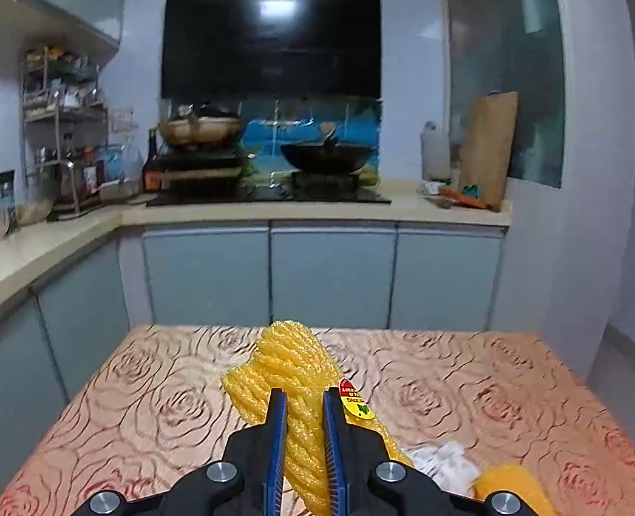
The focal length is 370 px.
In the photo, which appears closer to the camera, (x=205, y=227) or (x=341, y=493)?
(x=341, y=493)

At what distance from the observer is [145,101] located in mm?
1348

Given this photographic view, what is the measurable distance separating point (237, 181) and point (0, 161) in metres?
0.795

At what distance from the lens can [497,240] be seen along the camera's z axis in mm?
1114

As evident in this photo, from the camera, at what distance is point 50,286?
1.965ft

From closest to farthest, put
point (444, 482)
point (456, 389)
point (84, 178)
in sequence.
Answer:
point (444, 482), point (456, 389), point (84, 178)

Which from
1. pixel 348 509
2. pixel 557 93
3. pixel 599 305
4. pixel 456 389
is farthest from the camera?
pixel 599 305

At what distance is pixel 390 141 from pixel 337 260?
74.2cm

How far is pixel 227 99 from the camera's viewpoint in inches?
54.98

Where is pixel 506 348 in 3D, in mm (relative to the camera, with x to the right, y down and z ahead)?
(285, 126, 499)

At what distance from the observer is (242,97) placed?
1407 millimetres

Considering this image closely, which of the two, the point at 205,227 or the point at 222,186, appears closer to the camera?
the point at 205,227

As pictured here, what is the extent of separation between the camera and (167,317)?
1056 millimetres

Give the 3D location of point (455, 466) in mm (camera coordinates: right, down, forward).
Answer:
(108, 155, 240)

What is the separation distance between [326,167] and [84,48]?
1.053 metres

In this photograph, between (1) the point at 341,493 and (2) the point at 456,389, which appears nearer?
(1) the point at 341,493

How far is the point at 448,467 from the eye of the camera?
0.789 ft

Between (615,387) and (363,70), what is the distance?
1932mm

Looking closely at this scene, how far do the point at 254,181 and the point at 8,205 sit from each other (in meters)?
0.896

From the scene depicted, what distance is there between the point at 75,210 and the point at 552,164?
1404mm

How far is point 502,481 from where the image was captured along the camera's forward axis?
243mm

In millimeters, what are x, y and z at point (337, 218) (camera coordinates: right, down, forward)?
(55, -110, 1044)

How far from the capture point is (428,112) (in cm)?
151.8
